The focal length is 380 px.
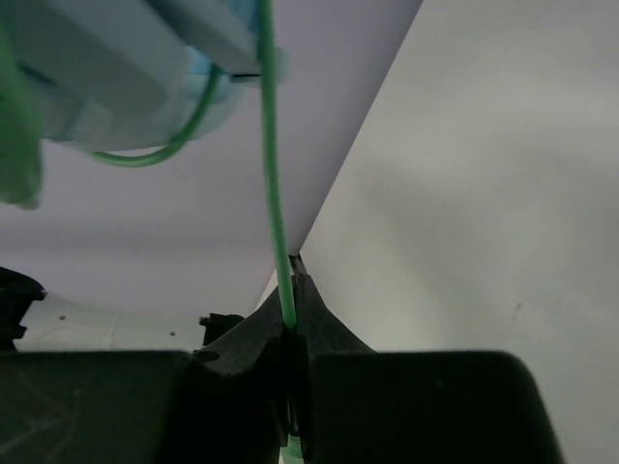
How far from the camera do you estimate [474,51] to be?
1.322 ft

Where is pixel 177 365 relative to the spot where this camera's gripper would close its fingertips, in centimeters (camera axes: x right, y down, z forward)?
(-0.6, -0.8, -11.7)

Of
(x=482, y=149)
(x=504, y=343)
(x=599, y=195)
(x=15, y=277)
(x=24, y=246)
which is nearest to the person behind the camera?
(x=599, y=195)

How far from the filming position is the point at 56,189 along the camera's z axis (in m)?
0.651

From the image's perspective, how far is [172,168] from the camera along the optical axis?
2.195 ft

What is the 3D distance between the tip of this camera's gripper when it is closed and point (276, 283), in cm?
61.6

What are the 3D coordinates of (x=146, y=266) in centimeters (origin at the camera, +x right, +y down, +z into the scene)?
(-32.1, 6.1, 74.2)

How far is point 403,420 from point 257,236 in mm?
733

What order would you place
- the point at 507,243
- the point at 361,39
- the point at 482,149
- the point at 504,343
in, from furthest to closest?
the point at 361,39, the point at 482,149, the point at 507,243, the point at 504,343

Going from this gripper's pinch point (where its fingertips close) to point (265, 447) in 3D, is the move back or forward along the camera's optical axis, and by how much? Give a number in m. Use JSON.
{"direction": "back", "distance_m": 0.084}

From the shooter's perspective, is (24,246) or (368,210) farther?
(24,246)

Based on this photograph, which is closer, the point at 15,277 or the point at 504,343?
the point at 504,343

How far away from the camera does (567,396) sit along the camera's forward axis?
214 millimetres

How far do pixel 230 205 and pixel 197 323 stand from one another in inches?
11.40

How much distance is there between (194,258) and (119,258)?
0.458 ft

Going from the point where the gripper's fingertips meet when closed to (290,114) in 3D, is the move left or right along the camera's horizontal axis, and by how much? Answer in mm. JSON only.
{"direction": "left", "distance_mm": 31}

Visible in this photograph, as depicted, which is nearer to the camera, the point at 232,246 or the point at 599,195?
the point at 599,195

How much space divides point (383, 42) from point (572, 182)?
0.483 meters

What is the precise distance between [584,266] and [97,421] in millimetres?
269

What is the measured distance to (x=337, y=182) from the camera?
65.0cm

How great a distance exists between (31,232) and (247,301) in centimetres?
41.6

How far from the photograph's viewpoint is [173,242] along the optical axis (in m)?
0.730

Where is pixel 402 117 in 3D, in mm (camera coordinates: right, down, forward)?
(121, -155, 505)

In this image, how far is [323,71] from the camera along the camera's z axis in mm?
641

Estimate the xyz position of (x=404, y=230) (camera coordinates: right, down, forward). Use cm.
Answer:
(10.2, -0.5, 41.8)

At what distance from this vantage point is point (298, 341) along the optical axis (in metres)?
0.083

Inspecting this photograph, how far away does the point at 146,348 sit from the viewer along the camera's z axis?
44.0 centimetres
